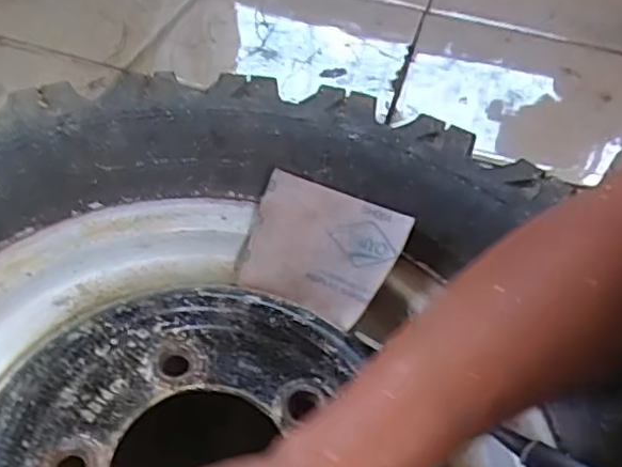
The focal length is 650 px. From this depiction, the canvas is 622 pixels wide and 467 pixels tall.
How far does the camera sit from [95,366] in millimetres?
445

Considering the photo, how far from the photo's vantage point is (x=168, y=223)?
528mm

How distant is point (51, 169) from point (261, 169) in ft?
0.561

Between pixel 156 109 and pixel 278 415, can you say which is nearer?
pixel 278 415

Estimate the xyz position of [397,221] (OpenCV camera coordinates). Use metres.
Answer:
(0.066, -0.009, 0.501)

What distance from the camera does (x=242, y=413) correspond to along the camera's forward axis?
44.0 centimetres

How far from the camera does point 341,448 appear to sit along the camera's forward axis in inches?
12.80

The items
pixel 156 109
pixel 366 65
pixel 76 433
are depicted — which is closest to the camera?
pixel 76 433

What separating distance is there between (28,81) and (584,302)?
2.933ft

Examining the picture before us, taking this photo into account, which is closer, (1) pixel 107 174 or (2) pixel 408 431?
(2) pixel 408 431

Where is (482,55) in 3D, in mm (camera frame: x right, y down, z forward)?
(361, -376, 1389)

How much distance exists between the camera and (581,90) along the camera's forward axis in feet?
3.776

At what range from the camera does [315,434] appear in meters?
0.338

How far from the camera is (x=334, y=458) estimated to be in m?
0.324

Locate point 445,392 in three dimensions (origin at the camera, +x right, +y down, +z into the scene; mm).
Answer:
(65, 77, 320)

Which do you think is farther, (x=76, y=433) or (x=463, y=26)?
(x=463, y=26)

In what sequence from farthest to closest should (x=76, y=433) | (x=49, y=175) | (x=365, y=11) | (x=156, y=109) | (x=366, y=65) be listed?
(x=365, y=11) > (x=366, y=65) > (x=156, y=109) > (x=49, y=175) > (x=76, y=433)

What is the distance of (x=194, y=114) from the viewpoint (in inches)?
22.41

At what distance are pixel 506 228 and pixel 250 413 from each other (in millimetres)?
246

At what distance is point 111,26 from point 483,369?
0.989m

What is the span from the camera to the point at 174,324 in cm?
47.5

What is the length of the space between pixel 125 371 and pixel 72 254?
112 mm

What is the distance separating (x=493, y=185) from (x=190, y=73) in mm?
722
